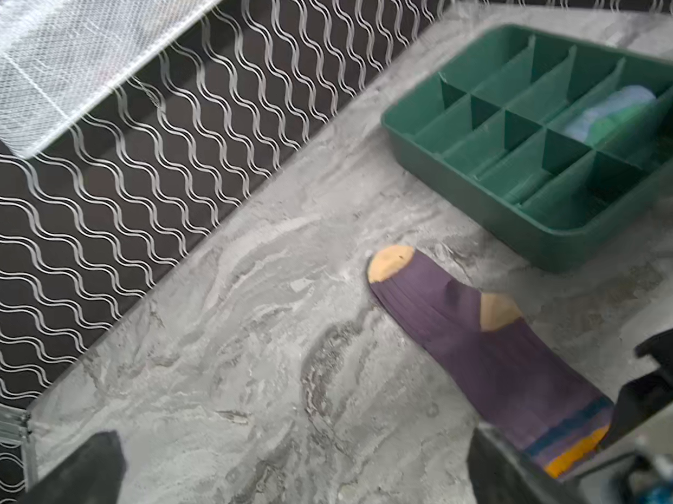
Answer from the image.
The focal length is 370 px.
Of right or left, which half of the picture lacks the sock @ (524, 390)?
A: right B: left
B
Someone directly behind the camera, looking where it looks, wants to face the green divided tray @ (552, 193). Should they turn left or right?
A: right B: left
A
